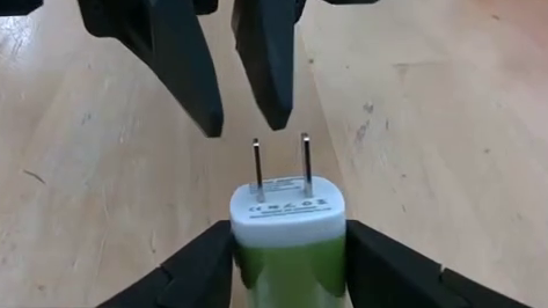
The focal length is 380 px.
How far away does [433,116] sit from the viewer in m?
0.190

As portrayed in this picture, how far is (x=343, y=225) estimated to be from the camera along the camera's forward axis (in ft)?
0.310

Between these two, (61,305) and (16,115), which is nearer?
(61,305)

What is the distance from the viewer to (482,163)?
0.552 feet

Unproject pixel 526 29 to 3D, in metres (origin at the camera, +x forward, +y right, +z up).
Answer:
(0.255, 0.163, 0.080)

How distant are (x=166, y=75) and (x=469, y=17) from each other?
0.238m

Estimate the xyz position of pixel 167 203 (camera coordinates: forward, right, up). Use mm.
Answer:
(148, -43, -20)

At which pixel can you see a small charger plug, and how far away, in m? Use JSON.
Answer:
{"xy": [289, 255], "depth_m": 0.091}

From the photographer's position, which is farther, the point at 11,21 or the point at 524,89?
the point at 11,21

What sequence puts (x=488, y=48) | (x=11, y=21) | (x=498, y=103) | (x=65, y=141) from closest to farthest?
(x=65, y=141)
(x=498, y=103)
(x=488, y=48)
(x=11, y=21)

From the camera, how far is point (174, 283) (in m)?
0.065

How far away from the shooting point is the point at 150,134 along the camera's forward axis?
6.94 inches

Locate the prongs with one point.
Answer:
[308,163]

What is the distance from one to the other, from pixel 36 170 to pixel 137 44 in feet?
0.267

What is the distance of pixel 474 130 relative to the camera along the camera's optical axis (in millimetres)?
184

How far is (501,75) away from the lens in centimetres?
21.6

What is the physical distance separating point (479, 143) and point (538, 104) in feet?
0.163

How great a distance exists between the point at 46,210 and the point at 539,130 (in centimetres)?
22.3

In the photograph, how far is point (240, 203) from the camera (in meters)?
0.098
